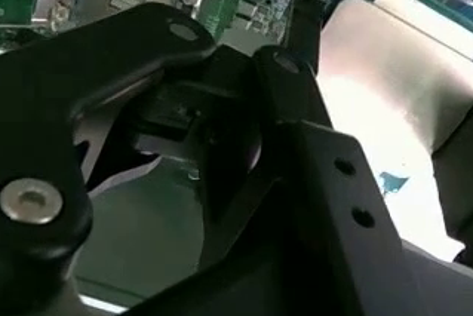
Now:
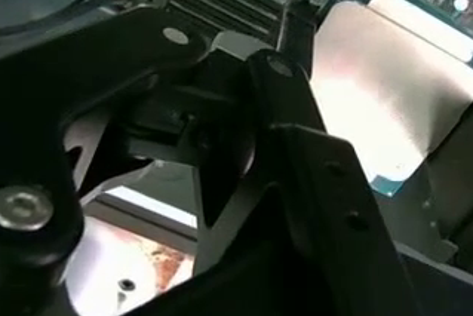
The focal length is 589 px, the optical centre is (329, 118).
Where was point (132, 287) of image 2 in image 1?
out of view
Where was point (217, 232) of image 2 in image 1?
on the gripper
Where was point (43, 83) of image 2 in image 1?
on the gripper
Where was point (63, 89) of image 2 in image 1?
on the gripper
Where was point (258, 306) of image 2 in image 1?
on the gripper
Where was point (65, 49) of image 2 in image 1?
on the gripper
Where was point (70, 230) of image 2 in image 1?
on the gripper
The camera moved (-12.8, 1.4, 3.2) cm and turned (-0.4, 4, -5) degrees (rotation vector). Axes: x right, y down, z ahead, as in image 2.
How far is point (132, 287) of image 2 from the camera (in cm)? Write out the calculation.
Same point in image 1: out of view, so can't triangulate
Estimated depth ≈ 43.5 cm
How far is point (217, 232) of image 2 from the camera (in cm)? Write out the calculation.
Same point in image 1: it moves with the camera, so can't triangulate
Estimated depth ≈ 10.0 cm
